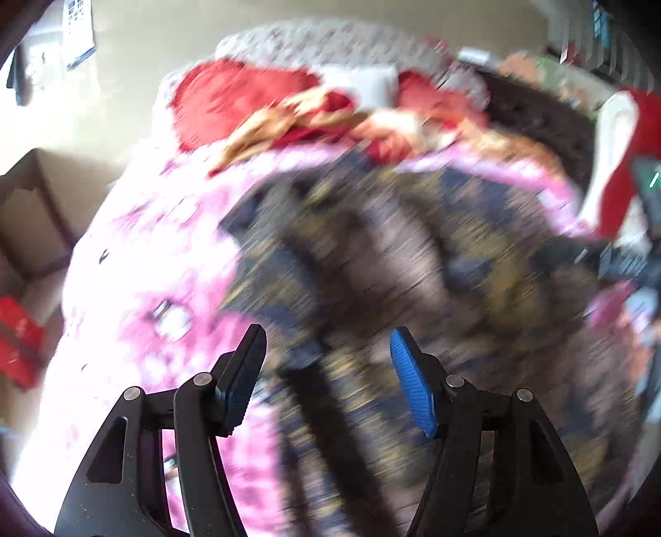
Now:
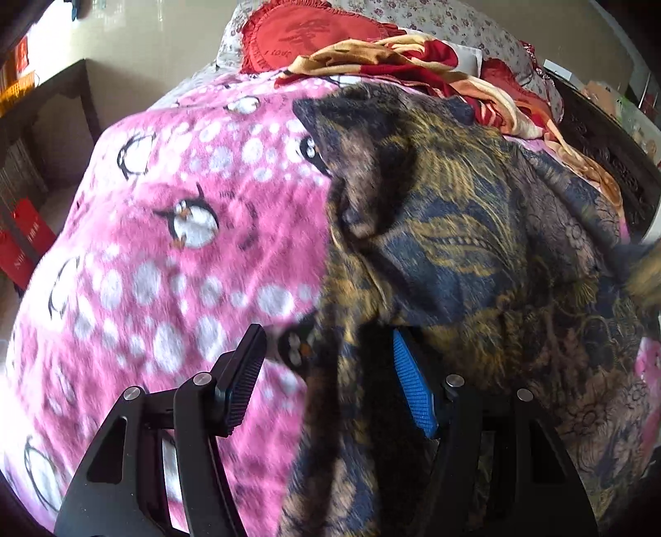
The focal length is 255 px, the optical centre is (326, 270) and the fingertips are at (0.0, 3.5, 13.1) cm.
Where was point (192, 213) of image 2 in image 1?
[167, 314]
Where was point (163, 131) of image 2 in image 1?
[128, 243]
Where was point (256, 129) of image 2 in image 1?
[199, 231]
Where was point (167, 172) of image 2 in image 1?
[142, 281]
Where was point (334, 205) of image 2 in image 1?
[265, 285]
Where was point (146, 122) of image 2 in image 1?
[113, 234]
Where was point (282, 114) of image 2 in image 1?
[216, 212]
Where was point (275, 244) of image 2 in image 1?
[234, 321]
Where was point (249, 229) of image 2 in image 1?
[213, 314]
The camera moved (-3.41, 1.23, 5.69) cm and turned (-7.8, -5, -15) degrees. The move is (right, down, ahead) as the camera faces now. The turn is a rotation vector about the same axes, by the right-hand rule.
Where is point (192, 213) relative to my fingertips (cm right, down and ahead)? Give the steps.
Match in image 1: (167, 314)
Lens distortion: too large to triangulate
Depth by eye ≈ 14.4 cm
Right of the camera ≈ -8.6 cm
Down from the camera ≈ -3.6 cm
Offset = (right, down, depth) − fingertips = (-8.6, -3.6, 14.4) − (0.0, 3.5, 13.1) = (-8.6, -7.1, 1.3) cm
If I closed now, would that point be between the fingertips? no
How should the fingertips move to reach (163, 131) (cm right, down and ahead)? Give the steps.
Match in image 1: (128, 243)
Lens distortion: too large to triangulate
Depth by eye ≈ 17.2 cm
Right of the camera ≈ -15.0 cm
Down from the camera ≈ -12.8 cm
Offset = (right, down, depth) − fingertips = (-15.0, -12.8, 17.2) − (0.0, 3.5, 13.1) = (-15.0, -16.3, 4.1) cm
If I closed now, would that point be between the fingertips? no
